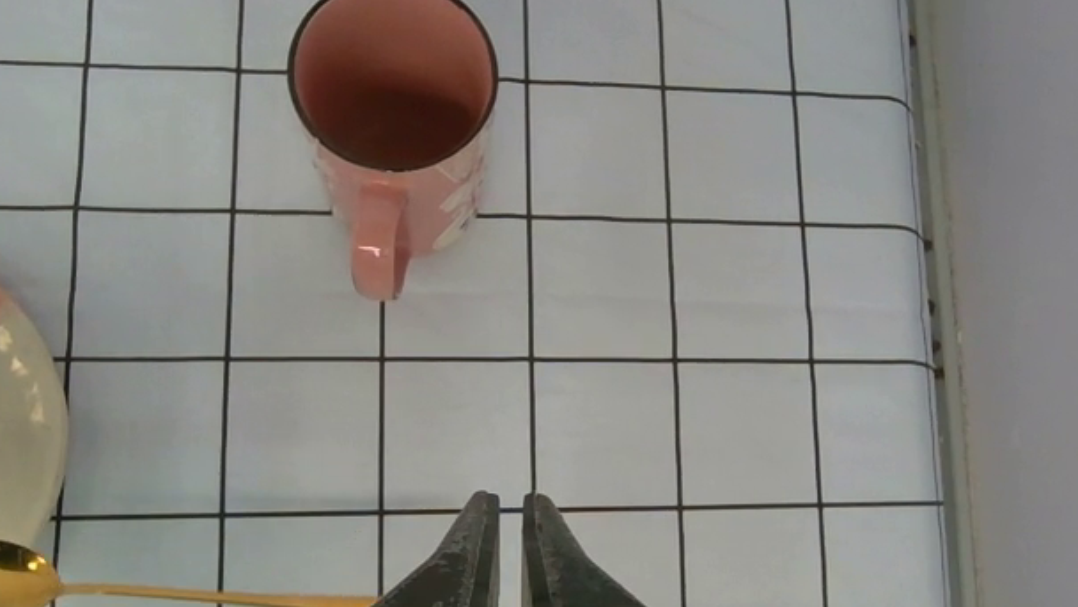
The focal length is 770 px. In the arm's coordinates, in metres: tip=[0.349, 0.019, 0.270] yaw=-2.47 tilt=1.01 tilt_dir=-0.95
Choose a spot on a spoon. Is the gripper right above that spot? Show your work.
Spoon: pixel (7, 579)
Where the gripper would land: (466, 507)
Offset right in the image ~ -0.217 m
Offset up in the image ~ -0.036 m
Image right, in the arm's axes = (cos(yaw), sin(yaw)) = (cos(-2.47), sin(-2.47)) = (-0.783, -0.622)
Image up, in the arm's axes = (-sin(yaw), cos(yaw)) = (0.622, -0.783)
Move = offset right * image right + offset up * image up = -0.217 * (-0.783, -0.622) + (-0.036) * (0.622, -0.783) = (0.148, 0.163) m
Goal = tip + move = (0.349, 0.019) + (0.148, 0.163) = (0.497, 0.182) m
Length of the move = sqrt(0.148**2 + 0.163**2) = 0.220 m
Lined up (within 0.02 m)? 0.220 >= 0.02, so no
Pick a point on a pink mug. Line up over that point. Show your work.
Pink mug: pixel (389, 55)
Where the gripper would land: (466, 507)
Offset right in the image ~ -0.042 m
Offset up in the image ~ 0.208 m
Image right, in the arm's axes = (cos(yaw), sin(yaw)) = (cos(-2.47), sin(-2.47)) = (-0.783, -0.622)
Image up, in the arm's axes = (-sin(yaw), cos(yaw)) = (0.622, -0.783)
Move = offset right * image right + offset up * image up = -0.042 * (-0.783, -0.622) + 0.208 * (0.622, -0.783) = (0.162, -0.137) m
Goal = tip + move = (0.349, 0.019) + (0.162, -0.137) = (0.511, -0.118) m
Length of the move = sqrt(0.162**2 + (-0.137)**2) = 0.212 m
Lined up before moving (within 0.02 m)? 0.212 >= 0.02, so no
